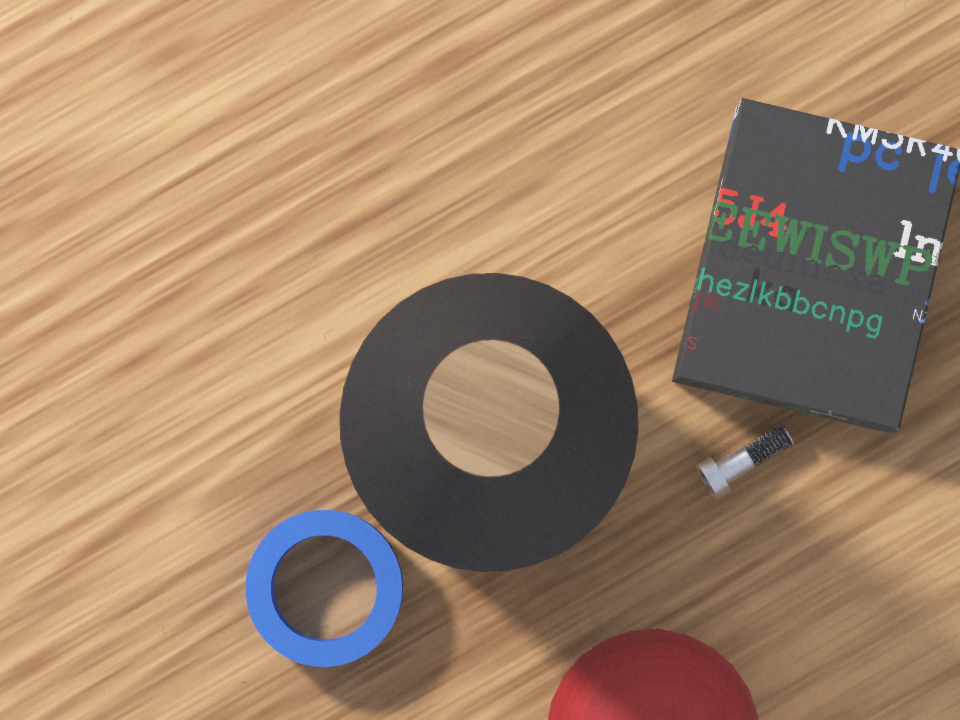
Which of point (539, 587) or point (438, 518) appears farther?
point (539, 587)

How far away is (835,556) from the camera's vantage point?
106.0 cm

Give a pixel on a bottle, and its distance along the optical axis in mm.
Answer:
(488, 422), 760 mm

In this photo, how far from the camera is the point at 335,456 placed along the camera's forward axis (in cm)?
106.1

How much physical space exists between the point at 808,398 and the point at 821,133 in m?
0.080

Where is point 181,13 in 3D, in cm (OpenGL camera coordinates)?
(-9.2, 10.7, -106.7)

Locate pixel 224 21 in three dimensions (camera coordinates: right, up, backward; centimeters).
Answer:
(-7.9, 10.5, -106.7)

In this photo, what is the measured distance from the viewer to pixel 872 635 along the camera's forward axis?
1.059 m

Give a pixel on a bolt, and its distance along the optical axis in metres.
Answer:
[741,461], 1.051 metres

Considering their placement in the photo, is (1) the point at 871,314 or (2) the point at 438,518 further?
(1) the point at 871,314

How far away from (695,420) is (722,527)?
34 mm

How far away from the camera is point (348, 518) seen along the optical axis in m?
1.041

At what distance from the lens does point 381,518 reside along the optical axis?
87.1 centimetres

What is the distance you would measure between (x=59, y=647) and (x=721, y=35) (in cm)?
27.8

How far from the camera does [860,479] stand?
1061 millimetres

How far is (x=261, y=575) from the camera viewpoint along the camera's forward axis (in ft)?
3.412

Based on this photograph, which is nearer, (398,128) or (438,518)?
(438,518)

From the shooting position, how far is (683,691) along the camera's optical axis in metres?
1.003

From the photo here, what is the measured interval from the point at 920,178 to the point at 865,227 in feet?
0.073
